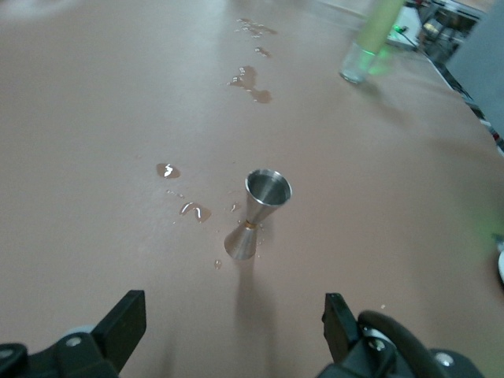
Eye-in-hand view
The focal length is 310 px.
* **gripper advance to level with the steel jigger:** 15.8 centimetres
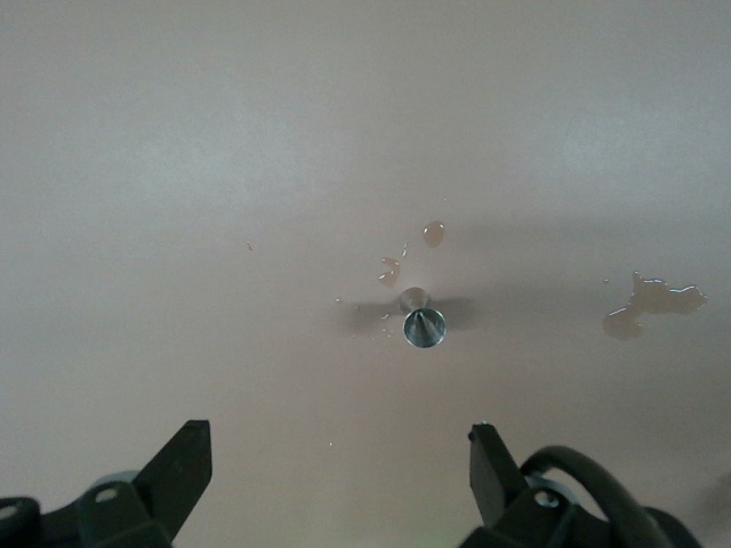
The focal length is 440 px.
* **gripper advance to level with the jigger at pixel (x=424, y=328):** 34.4 centimetres
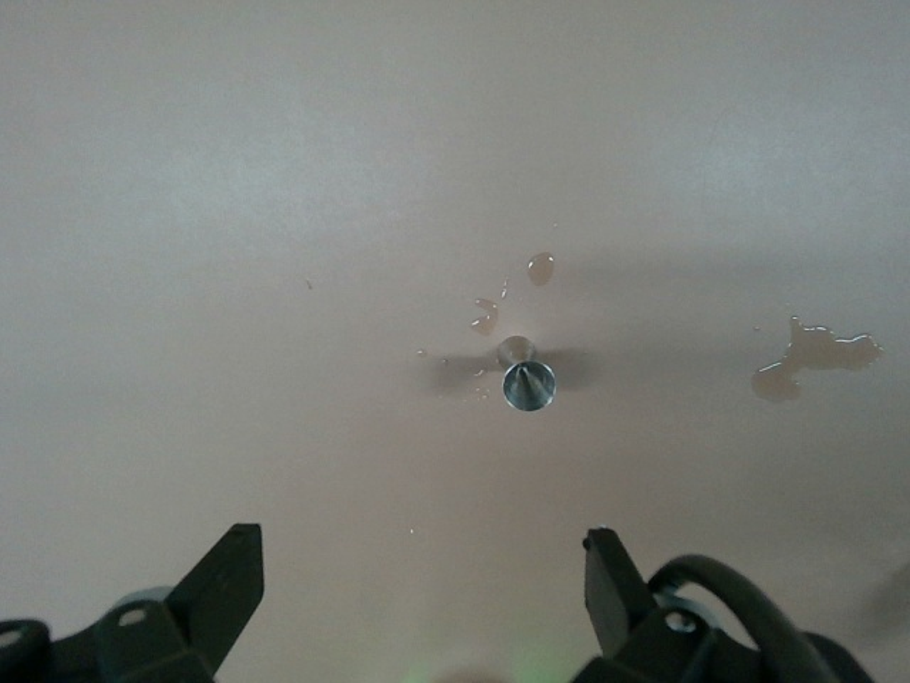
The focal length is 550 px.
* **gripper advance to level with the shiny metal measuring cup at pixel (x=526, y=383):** 34.3 centimetres
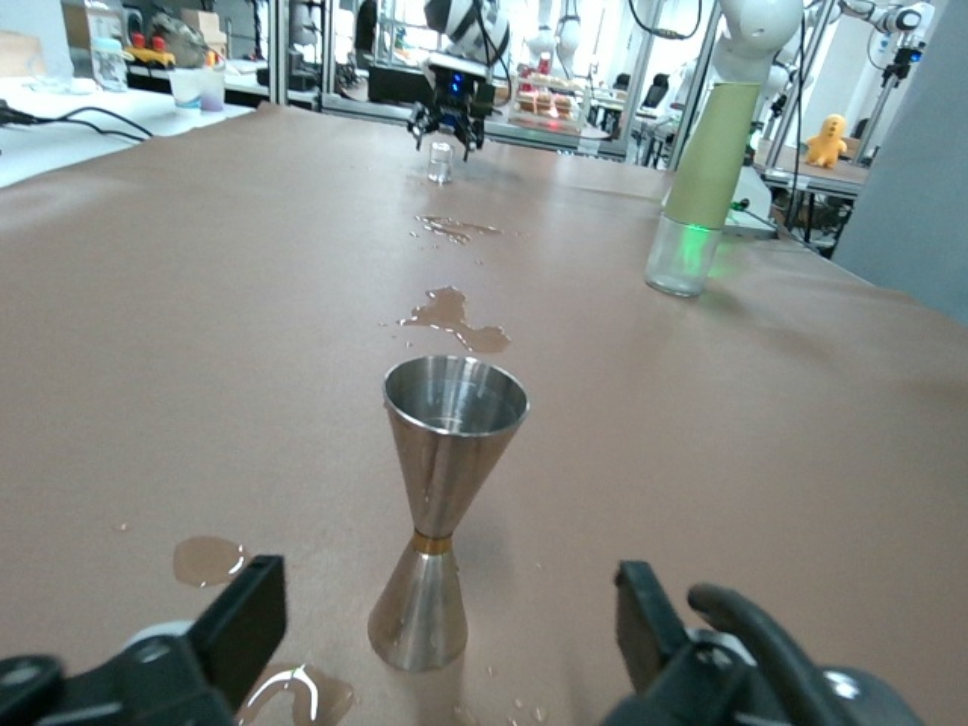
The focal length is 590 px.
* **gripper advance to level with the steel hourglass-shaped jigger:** 3.7 centimetres
